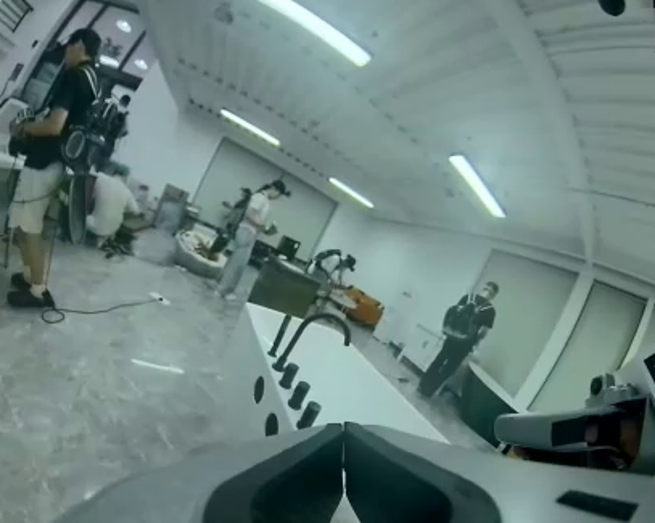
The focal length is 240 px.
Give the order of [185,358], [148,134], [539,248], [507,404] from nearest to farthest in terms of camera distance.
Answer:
[185,358]
[507,404]
[539,248]
[148,134]

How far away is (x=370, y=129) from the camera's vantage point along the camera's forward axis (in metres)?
3.28

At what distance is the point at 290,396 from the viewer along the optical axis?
2.328 ft

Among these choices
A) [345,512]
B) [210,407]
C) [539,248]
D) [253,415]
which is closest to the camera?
[345,512]

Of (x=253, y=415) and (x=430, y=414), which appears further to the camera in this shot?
(x=430, y=414)

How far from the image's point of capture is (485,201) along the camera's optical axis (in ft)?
8.88

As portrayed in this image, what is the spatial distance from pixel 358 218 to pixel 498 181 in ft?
13.20

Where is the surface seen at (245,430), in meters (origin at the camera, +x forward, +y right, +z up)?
(0.805, -0.341, -0.670)

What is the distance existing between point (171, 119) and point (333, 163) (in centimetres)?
392.8

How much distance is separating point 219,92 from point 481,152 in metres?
4.45

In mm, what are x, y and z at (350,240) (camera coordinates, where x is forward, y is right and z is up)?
(6433, 591, 558)

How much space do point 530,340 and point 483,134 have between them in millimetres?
2770

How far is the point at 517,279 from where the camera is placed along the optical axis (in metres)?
3.26

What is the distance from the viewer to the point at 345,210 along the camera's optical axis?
640.0 centimetres

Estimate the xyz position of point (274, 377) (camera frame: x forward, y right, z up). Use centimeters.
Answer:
(77.7, -19.0, -40.2)

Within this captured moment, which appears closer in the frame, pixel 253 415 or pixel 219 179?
pixel 253 415

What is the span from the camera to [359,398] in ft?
4.03

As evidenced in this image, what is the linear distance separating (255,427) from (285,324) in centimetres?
41.6

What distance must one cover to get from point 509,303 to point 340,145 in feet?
12.52

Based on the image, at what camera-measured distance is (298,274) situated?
2521 mm

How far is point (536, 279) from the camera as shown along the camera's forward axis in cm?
301.1

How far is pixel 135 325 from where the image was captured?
1.45 meters

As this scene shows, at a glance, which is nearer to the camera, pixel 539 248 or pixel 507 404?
pixel 507 404
